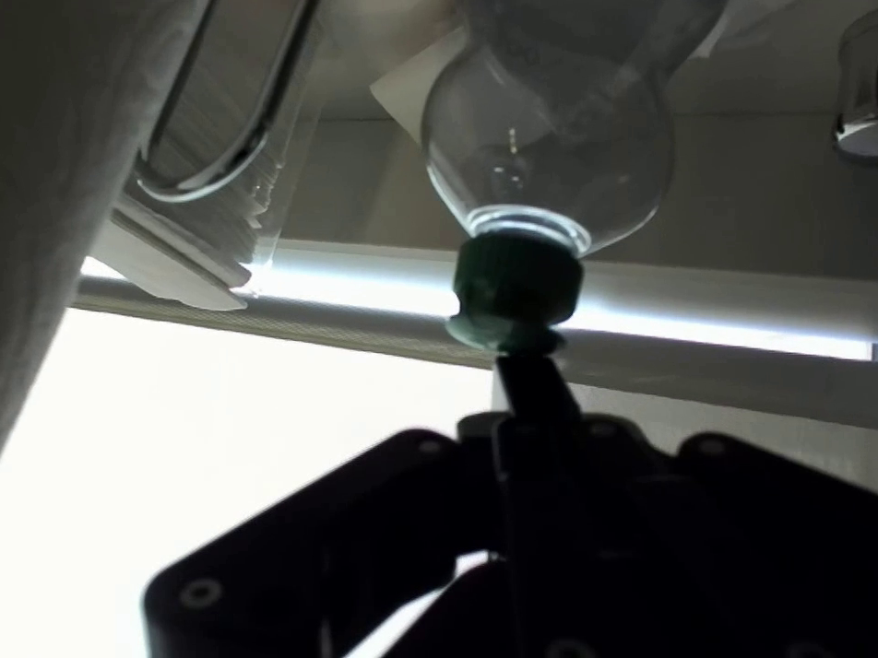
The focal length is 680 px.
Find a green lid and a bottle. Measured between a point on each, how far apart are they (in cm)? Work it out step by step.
Green lid: at (515, 288), depth ~ 15.0 cm
Bottle: at (547, 142), depth ~ 15.2 cm
Difference in the image plane ~ 3.4 cm
Depth difference = 15.2 - 15.0 = 0.2 cm
Straight-line distance = sqrt(difference in the image plane**2 + depth difference**2) = sqrt(3.4**2 + 0.2**2) = 3.4 cm
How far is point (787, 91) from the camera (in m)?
0.38
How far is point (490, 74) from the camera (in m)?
0.16
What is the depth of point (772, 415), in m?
0.45
